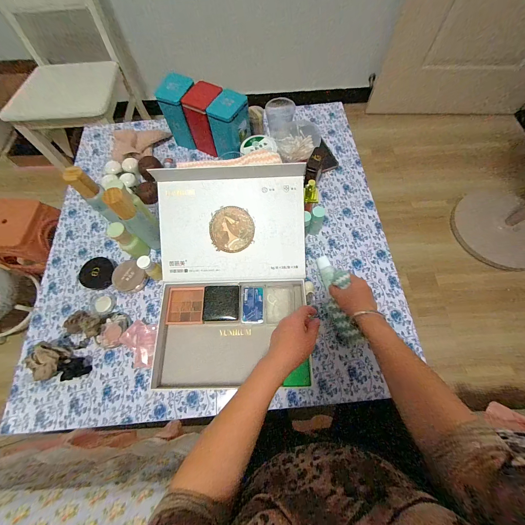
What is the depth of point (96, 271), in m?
0.516
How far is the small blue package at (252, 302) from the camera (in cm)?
46.8
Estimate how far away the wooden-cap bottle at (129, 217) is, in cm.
46.7
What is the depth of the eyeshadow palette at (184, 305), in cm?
47.9
